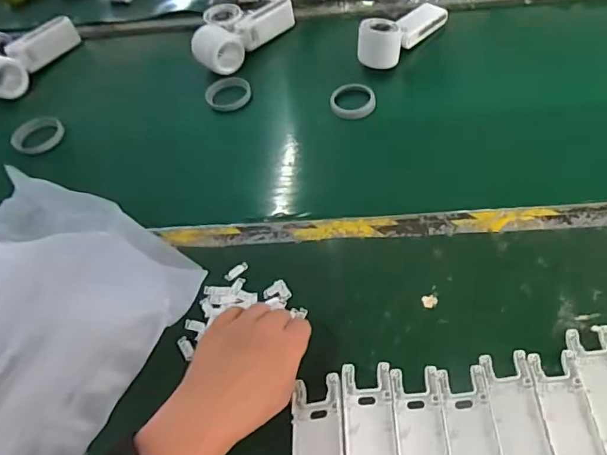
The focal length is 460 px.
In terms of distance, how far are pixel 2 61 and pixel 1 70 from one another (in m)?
0.014

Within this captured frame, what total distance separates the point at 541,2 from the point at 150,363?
0.743 meters

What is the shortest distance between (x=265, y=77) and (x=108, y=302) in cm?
45.6

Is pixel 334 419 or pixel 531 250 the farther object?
pixel 531 250

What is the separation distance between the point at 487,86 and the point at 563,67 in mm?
204

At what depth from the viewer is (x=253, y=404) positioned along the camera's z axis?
13.28 inches

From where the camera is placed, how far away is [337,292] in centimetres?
45.3

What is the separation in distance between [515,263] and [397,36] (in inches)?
14.46

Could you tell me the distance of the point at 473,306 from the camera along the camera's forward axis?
1.350 feet

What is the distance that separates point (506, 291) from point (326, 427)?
0.199m

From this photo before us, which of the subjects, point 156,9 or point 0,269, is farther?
point 156,9

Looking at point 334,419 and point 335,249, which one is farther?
point 335,249

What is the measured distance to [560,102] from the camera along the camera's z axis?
1.127 metres

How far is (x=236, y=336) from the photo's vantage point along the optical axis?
36.2cm

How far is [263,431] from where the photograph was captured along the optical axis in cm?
37.2

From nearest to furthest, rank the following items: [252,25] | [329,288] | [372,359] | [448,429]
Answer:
[448,429] → [372,359] → [329,288] → [252,25]

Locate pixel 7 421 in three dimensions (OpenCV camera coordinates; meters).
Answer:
(-0.225, 0.152, 0.432)

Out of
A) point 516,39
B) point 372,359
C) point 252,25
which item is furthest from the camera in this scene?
point 516,39

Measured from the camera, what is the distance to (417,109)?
3.827 ft

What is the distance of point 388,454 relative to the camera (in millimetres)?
358

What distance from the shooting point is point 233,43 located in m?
0.688

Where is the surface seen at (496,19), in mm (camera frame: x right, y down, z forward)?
(480, -517, 1062)

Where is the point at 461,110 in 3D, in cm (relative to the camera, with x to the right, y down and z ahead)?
(43.1, -31.5, 118.4)
